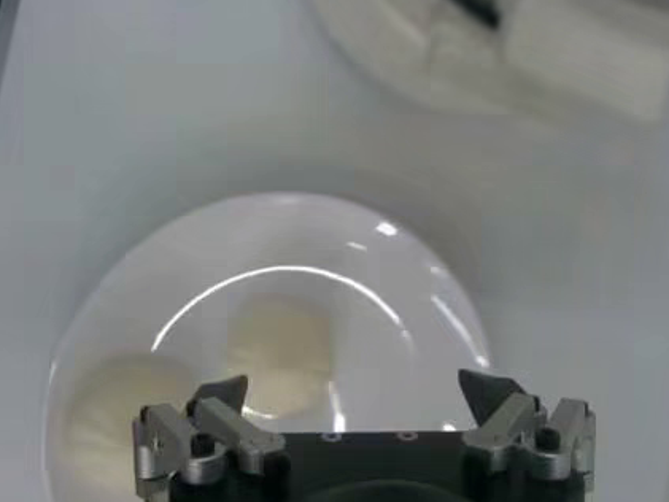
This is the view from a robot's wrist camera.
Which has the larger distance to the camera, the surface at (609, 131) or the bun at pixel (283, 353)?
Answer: surface at (609, 131)
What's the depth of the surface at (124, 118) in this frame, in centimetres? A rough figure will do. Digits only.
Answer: 36
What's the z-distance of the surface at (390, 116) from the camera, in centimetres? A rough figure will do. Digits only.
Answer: 40
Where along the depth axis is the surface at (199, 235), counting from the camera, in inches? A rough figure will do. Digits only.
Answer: 14
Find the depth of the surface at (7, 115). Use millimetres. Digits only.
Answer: 339
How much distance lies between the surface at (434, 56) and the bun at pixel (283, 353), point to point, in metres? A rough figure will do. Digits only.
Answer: 0.22
